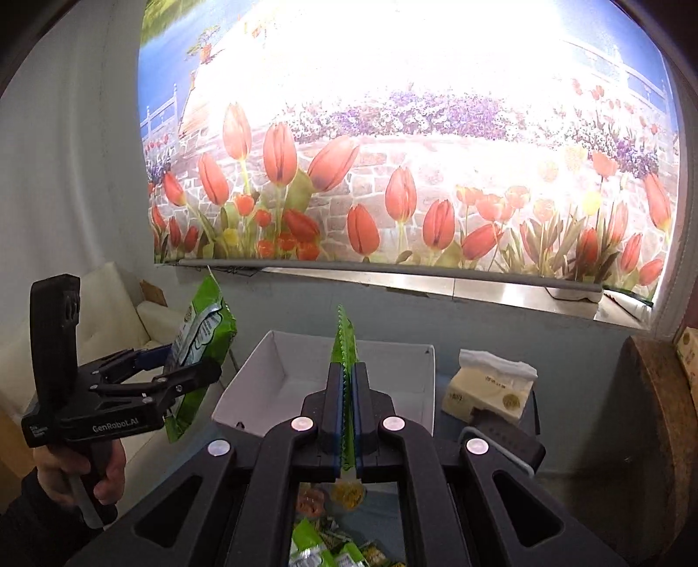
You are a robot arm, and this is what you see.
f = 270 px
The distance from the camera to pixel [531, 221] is 381 mm.
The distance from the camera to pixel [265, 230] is 571 mm.
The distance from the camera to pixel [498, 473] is 53 mm.
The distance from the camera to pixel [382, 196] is 453 mm.
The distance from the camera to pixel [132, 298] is 1094 mm.
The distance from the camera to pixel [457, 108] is 321 mm.
